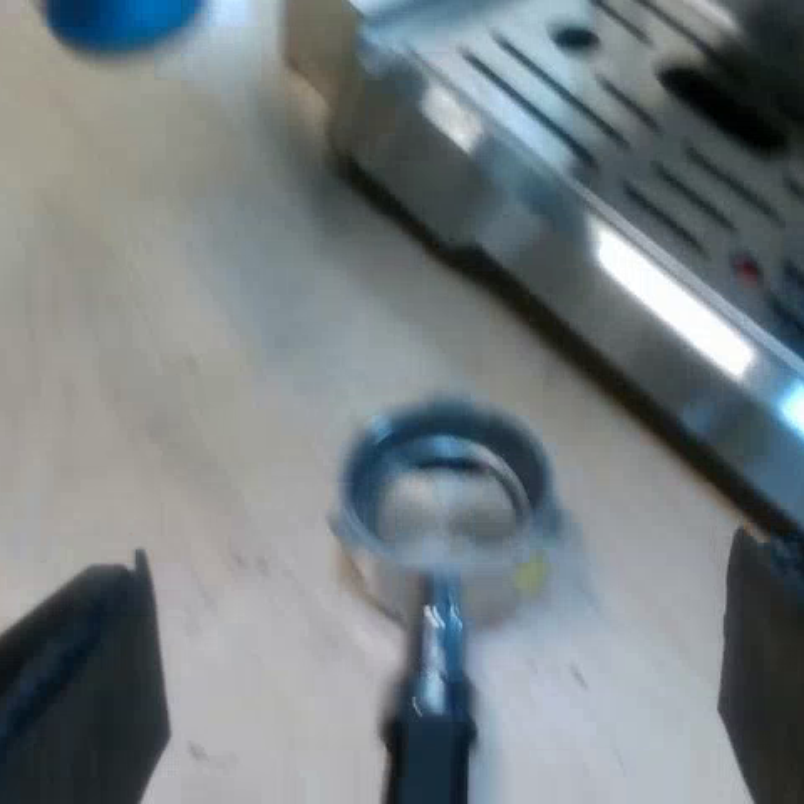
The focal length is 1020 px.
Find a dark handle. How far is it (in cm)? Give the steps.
Position in the image: (427, 746)
Edges: (389, 756), (468, 756)
Apparent span = 468 - 389 = 79 px
Physical span ~ 1.9 cm
Distance = focal length * physical span / apparent span = 1020 * 1.9 / 79 = 24.5 cm
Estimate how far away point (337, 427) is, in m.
0.331
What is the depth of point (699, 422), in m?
0.312
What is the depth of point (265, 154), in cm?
39.9
